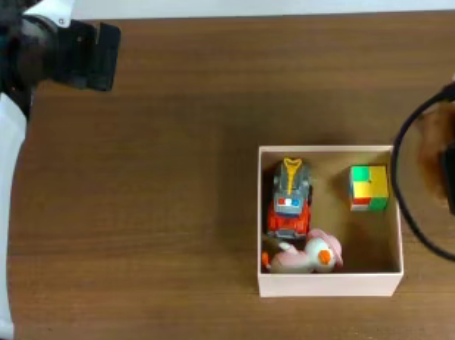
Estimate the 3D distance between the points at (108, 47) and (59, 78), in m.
0.06
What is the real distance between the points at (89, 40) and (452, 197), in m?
0.38
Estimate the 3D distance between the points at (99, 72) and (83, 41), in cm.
4.0
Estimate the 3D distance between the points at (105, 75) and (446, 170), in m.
0.36
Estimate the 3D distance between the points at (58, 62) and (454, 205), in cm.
39.5
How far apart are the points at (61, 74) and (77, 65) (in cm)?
1.9
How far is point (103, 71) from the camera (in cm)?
69.4
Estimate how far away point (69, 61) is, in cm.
66.9
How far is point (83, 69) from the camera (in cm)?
67.3
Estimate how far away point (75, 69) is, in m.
0.67
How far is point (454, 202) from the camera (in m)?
0.60
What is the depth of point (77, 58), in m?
0.67
